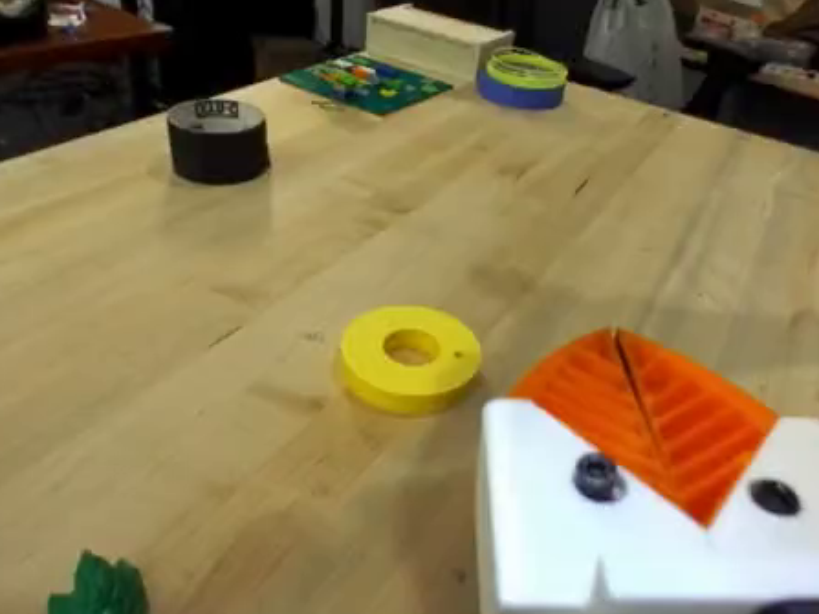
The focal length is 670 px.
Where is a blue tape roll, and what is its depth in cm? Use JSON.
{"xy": [524, 77], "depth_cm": 87.6}
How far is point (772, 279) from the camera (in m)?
0.587
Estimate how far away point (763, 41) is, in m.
1.818
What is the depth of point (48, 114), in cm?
282.4
